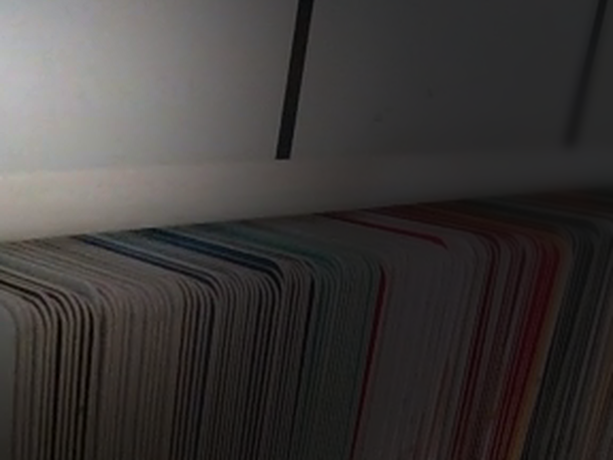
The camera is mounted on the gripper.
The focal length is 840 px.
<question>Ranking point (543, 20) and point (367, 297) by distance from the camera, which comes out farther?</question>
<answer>I think point (543, 20).</answer>
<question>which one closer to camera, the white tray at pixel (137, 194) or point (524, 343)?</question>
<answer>The white tray at pixel (137, 194) is closest.</answer>
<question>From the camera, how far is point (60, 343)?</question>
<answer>The depth is 9.0cm.</answer>
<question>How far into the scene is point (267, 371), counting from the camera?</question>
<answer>Close to 11.1cm.</answer>
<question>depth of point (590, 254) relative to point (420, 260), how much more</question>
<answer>That's about 2.8cm.</answer>
